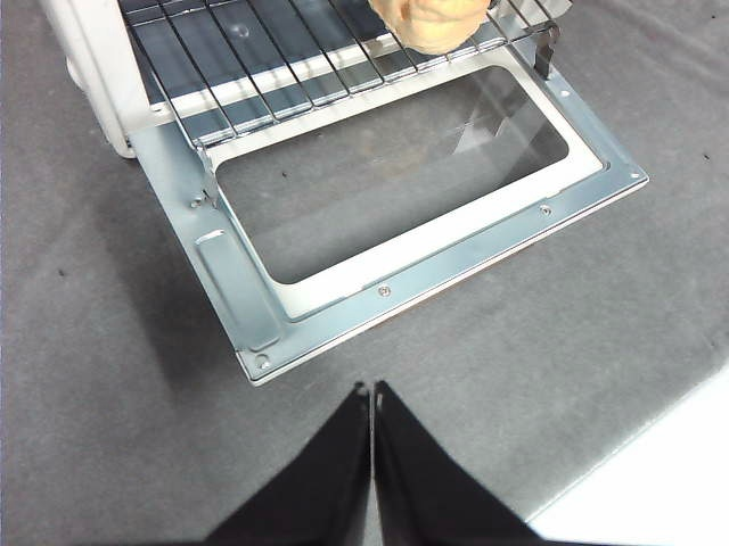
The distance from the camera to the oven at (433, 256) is 29.6 cm.
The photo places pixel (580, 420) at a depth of 31.6 cm.
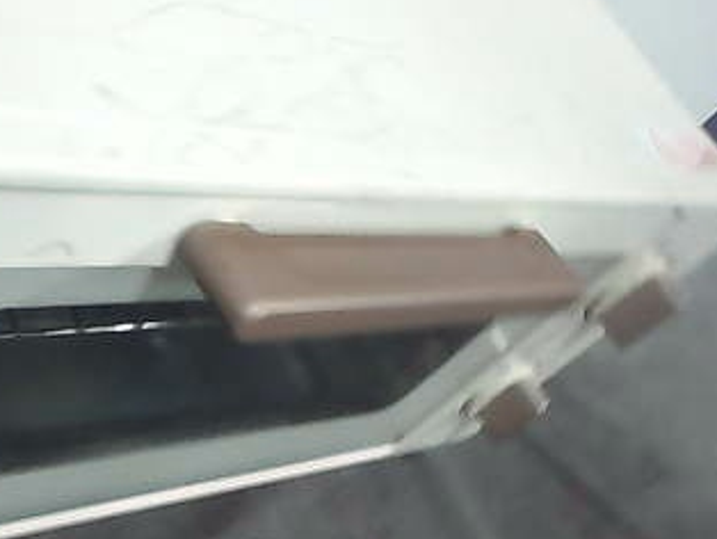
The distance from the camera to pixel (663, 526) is 62.7 cm.
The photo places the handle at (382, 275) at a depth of 25.3 cm.
